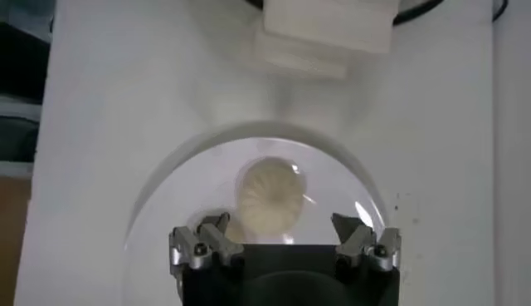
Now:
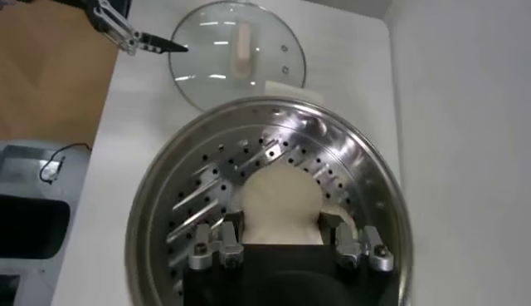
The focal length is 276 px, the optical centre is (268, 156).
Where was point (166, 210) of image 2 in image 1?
out of view
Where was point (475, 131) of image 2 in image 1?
out of view
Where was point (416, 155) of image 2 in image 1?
out of view
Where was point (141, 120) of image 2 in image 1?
out of view
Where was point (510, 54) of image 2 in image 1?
out of view
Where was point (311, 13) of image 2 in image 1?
out of view
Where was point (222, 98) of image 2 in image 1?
out of view
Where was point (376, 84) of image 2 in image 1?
out of view
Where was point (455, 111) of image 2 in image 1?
out of view
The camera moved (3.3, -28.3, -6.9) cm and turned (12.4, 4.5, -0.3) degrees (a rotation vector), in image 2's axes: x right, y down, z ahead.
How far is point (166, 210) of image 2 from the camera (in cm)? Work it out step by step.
Same point in image 1: out of view, so can't triangulate
Depth ≈ 30.6 cm
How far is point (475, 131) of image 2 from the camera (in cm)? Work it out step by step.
Same point in image 1: out of view, so can't triangulate
Depth ≈ 43.3 cm
